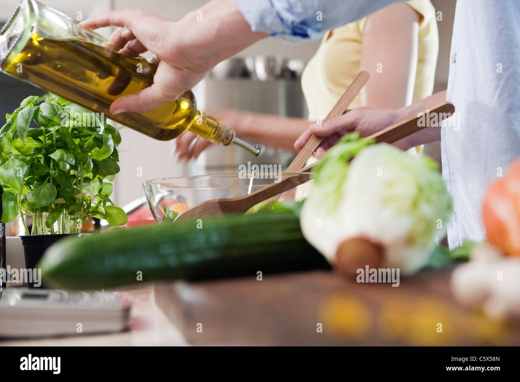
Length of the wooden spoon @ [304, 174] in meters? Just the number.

0.334

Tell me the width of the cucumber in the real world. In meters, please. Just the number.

0.046

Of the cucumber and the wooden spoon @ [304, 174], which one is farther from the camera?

wooden spoon

